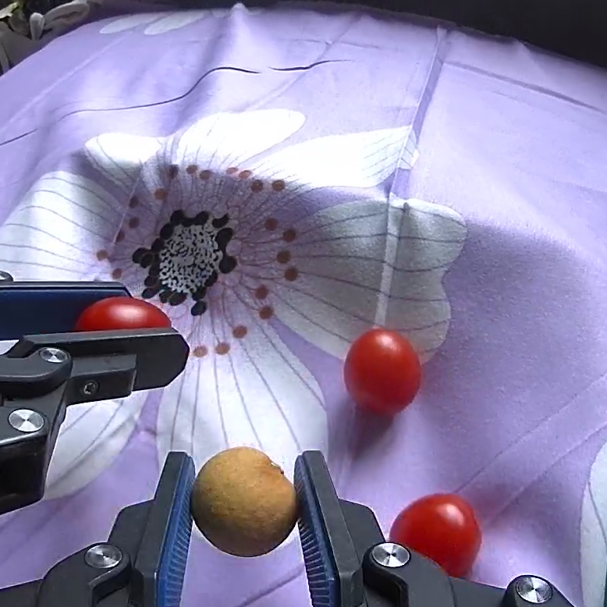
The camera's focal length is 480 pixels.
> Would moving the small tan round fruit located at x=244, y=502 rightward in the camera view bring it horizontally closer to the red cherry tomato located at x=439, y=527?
Yes.
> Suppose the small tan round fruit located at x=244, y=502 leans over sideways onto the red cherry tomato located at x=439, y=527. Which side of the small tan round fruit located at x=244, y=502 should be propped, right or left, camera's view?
Right.
